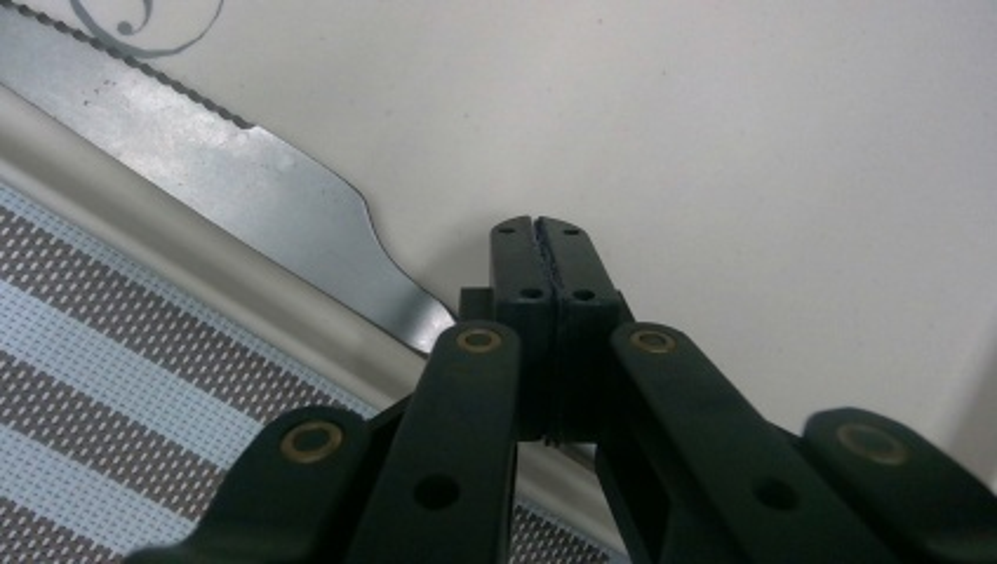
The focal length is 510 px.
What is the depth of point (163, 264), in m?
0.10
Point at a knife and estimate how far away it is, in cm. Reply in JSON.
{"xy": [252, 196], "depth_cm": 10.2}
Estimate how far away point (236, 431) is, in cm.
10.3
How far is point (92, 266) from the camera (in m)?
0.10
